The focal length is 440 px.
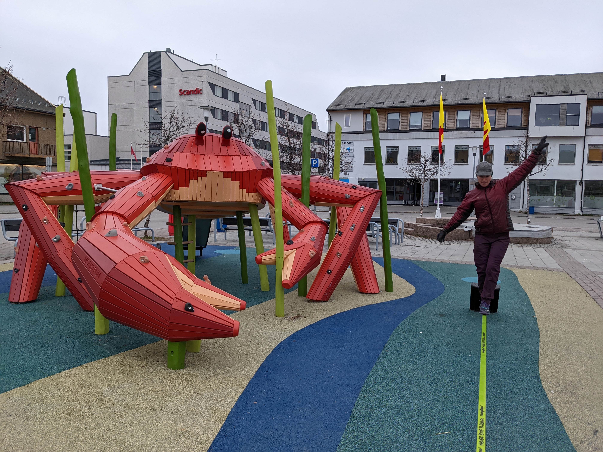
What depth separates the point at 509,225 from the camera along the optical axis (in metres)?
4.89

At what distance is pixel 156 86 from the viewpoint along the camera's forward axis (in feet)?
135

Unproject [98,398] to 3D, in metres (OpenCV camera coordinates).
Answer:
(-1.36, 1.15, 2.93)

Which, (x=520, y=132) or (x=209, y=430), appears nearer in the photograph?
(x=209, y=430)

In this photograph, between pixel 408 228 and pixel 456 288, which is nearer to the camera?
pixel 456 288

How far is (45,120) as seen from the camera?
101 ft

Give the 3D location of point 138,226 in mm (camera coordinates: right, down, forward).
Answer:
(-5697, 29, 15367)

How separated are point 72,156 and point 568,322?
6376mm

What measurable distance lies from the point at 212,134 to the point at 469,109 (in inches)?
1264

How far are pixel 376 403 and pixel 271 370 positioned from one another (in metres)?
0.92

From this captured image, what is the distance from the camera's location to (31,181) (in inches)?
189

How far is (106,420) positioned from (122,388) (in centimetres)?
45

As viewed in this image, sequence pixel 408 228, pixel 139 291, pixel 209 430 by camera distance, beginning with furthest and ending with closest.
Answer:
1. pixel 408 228
2. pixel 139 291
3. pixel 209 430

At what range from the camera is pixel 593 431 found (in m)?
2.63

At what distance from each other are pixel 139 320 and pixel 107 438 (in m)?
0.82

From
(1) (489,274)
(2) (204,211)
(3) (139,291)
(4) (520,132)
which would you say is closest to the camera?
(3) (139,291)

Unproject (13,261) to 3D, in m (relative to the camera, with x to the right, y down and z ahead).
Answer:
(-5.75, 0.70, 8.75)

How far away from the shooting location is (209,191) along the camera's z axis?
5023 millimetres

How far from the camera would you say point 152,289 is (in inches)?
120

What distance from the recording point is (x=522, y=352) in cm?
401

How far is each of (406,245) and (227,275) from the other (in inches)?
257

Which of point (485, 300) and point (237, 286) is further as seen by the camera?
point (237, 286)

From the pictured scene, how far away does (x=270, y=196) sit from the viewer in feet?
16.9
